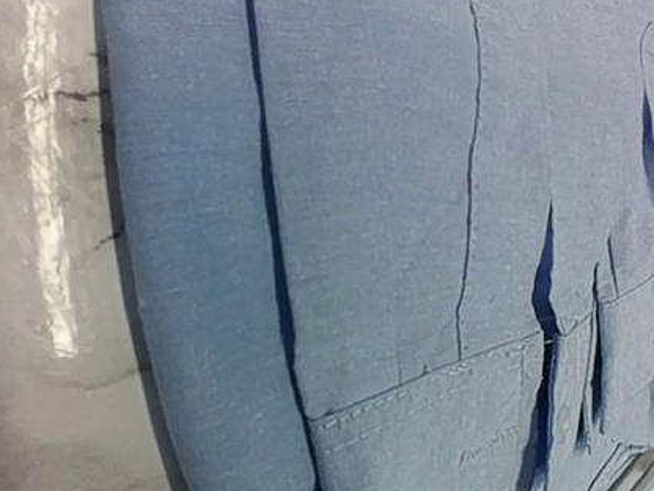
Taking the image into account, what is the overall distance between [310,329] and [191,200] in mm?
33

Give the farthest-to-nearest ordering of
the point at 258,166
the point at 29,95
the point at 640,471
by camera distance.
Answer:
1. the point at 640,471
2. the point at 258,166
3. the point at 29,95

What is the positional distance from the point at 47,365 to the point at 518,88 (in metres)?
0.129

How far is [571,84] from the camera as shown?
15.5 centimetres

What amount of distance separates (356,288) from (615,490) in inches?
9.72

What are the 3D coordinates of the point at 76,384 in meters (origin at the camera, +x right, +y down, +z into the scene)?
(-0.038, 0.020, 0.071)

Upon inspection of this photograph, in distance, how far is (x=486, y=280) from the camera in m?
0.130

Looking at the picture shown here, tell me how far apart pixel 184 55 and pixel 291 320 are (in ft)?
0.159

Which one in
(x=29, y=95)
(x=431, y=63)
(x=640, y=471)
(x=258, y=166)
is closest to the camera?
(x=29, y=95)

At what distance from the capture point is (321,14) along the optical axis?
0.306ft

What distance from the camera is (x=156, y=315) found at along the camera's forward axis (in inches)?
3.04

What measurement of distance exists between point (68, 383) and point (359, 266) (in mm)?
57

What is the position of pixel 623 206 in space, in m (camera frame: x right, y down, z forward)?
(0.113, -0.017, 0.182)

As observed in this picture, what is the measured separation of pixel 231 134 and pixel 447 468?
9.8 centimetres

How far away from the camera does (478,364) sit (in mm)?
130

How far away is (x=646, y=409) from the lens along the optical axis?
0.219 metres

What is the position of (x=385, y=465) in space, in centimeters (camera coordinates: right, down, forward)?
(1.3, 4.9, 11.1)

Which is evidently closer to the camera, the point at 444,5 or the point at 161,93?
the point at 161,93

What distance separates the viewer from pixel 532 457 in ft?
0.513

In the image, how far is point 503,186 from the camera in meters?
0.132

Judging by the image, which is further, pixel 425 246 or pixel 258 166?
pixel 425 246

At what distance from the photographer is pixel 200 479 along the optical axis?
82 millimetres

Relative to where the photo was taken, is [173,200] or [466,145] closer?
[173,200]
